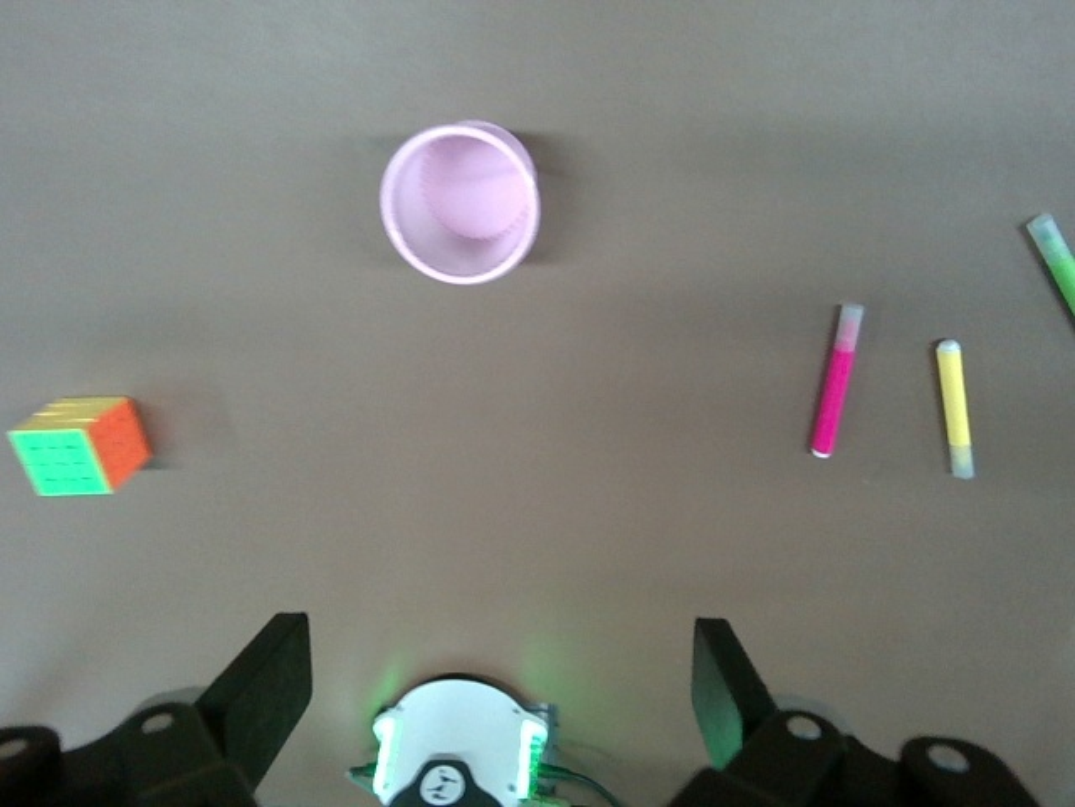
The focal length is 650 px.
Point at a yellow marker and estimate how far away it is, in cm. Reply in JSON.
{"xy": [949, 357], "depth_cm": 50.7}
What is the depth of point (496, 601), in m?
0.641
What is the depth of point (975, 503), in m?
0.579
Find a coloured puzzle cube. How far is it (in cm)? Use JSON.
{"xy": [79, 446], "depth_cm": 49.9}
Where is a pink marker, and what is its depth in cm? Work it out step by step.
Position in the image: (842, 360)
Endpoints: (820, 455), (854, 305)
Size in pixels = sqrt((854 - 820)**2 + (455 - 305)**2) = 154 px
Actual size ~ 12.9 cm
Distance = focal length * actual size / size in pixels = 650 * 12.9 / 154 = 54.4 cm
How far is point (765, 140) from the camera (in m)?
0.446
